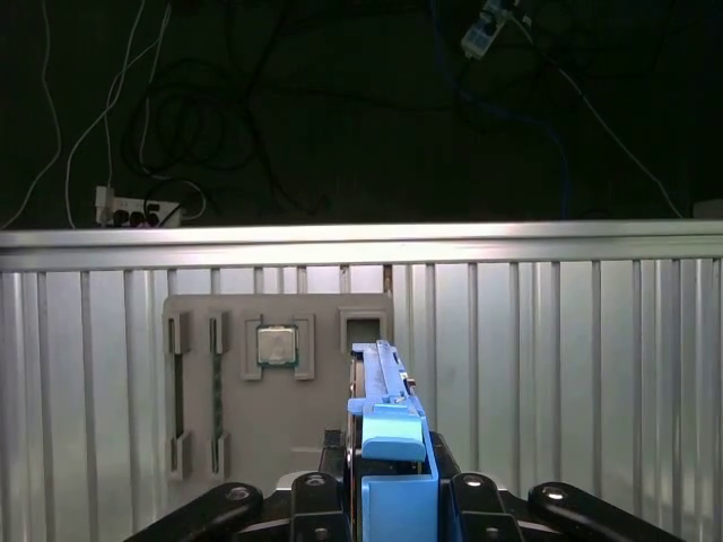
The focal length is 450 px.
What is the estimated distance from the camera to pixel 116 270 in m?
0.409

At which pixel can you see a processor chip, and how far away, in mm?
(277, 347), 394 mm

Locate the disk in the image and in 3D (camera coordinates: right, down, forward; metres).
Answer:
[384, 390], at (0.008, 0.041, 0.161)

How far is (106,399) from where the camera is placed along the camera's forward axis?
41.1cm

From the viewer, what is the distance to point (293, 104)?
123.3 centimetres

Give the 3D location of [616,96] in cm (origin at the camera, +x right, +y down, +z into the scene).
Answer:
(72.5, -51.4, 125.8)

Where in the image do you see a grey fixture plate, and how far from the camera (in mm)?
(216, 385), 393 mm

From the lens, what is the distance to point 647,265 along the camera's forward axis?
16.70 inches

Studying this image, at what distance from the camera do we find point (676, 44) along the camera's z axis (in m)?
1.258

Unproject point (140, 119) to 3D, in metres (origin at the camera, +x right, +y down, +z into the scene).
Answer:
(-0.614, -0.439, 1.231)

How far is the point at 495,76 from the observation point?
124.3 cm

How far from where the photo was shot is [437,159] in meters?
1.248

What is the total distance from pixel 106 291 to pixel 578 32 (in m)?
1.380

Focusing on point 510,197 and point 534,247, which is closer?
point 534,247

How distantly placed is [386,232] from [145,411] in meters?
0.280

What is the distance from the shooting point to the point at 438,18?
4.030ft

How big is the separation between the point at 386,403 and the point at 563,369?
1.115ft

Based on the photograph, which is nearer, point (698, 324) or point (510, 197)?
point (698, 324)

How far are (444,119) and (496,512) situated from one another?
1.264 m

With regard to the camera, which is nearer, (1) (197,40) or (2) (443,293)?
(2) (443,293)
